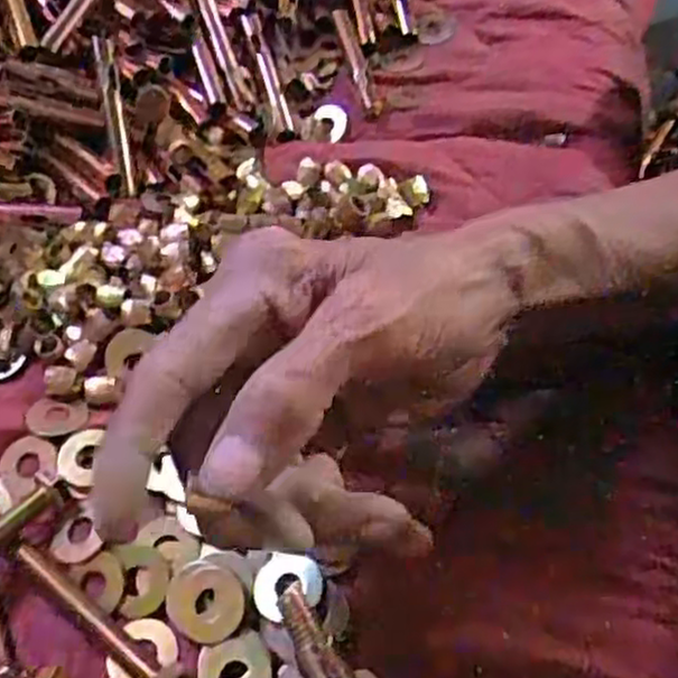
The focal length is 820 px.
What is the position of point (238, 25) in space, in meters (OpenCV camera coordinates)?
(-0.058, -0.181, 0.461)

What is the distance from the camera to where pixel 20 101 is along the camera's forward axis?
398 millimetres

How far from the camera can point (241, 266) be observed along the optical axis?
24.9 cm

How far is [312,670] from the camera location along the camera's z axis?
0.215 m

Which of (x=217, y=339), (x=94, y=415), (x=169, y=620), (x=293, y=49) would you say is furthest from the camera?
(x=293, y=49)

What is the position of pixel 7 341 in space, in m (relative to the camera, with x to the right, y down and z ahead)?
(-0.145, 0.001, 0.352)

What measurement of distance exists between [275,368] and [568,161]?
248 mm

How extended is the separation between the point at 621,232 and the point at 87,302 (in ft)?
0.736

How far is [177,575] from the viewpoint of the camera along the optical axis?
0.298 meters

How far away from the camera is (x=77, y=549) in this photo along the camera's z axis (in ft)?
1.006

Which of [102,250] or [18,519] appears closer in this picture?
[18,519]

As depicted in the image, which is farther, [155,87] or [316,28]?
[316,28]

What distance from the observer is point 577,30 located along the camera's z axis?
48.5 cm

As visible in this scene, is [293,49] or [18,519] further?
[293,49]

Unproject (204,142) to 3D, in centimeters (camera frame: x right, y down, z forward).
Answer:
(-7.0, -10.2, 41.8)

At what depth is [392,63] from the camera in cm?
46.9

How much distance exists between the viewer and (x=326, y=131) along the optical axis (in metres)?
0.442

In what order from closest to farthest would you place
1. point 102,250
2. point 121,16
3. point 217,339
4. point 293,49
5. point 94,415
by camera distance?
1. point 217,339
2. point 94,415
3. point 102,250
4. point 121,16
5. point 293,49

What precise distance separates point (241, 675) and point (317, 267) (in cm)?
14.0

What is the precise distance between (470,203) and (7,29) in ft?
0.809

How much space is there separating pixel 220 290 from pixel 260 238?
0.022 m

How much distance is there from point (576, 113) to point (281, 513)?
29.9cm

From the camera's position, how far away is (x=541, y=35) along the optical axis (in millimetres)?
479
